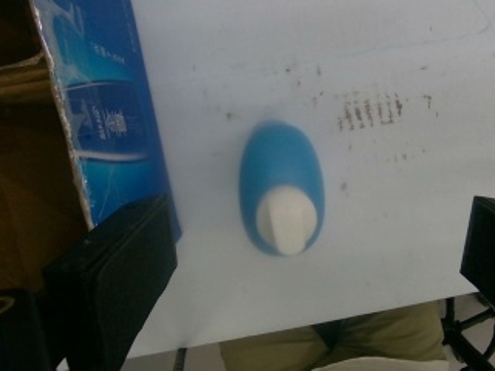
Q1. To pick up the white cap at 285,209, how wide is it across (millimeters)? Number only.
A1. 32

Q2. Along the viewing direction, how far away is the white cap at 285,209 (millimeters)? Number only.
A2. 175

